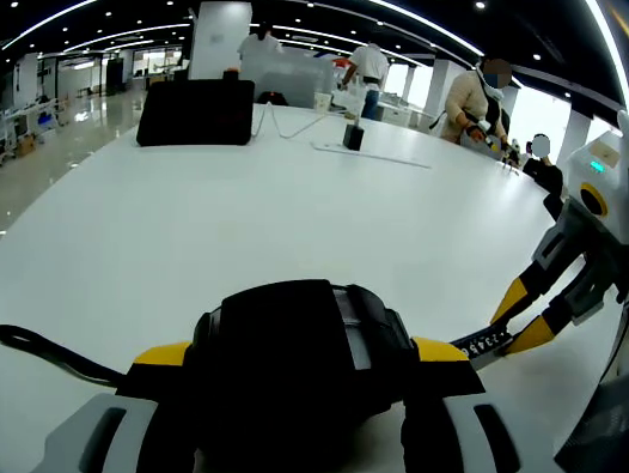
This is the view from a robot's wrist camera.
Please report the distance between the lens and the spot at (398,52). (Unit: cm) About 467.9 centimetres.
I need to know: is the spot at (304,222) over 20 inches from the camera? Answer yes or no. No.
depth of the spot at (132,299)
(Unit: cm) About 15.2 centimetres.
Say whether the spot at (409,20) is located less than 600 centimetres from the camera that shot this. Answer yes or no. Yes.
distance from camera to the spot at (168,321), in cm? About 14.9 centimetres.
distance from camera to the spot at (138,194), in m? About 0.263 metres.
